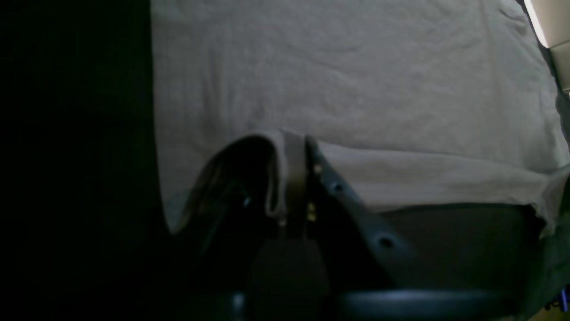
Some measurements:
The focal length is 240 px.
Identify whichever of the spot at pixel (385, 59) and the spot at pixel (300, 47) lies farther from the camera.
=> the spot at pixel (385, 59)
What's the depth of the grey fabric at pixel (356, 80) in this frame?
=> 9.4 inches
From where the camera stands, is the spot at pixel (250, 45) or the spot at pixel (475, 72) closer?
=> the spot at pixel (250, 45)
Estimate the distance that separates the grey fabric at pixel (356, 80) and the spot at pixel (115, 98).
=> 7.9 inches
